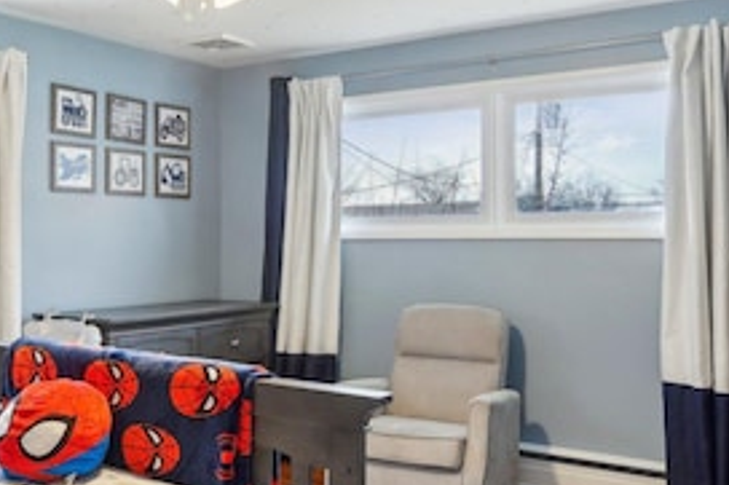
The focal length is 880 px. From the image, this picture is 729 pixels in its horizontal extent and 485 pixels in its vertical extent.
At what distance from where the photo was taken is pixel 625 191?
4.56 metres

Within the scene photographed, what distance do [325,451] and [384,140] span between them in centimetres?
322

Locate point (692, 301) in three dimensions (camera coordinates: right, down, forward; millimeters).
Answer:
(1362, 257, 4167)

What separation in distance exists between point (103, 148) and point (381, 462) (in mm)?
2172

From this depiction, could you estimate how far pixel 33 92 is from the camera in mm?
4181

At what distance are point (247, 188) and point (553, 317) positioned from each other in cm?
196

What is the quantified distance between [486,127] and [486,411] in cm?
161

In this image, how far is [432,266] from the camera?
194 inches

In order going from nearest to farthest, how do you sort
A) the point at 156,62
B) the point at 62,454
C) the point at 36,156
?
the point at 62,454
the point at 36,156
the point at 156,62

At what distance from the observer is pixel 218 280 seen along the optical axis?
5579mm

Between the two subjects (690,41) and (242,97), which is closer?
(690,41)

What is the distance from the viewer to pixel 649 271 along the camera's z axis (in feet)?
14.6

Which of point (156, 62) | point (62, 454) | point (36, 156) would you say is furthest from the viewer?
point (156, 62)

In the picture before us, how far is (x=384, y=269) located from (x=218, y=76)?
1650mm

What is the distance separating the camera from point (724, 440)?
161 inches

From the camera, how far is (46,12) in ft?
13.2

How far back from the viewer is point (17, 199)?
3860 millimetres

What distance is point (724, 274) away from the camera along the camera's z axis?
4.11m

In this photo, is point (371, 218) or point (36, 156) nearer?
point (36, 156)

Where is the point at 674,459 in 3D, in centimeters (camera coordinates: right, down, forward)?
(130, 95, 419)

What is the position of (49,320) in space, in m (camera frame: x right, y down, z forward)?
(-1.47, 0.36, 3.93)

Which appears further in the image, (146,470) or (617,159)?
(617,159)

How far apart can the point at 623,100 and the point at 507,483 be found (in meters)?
1.90
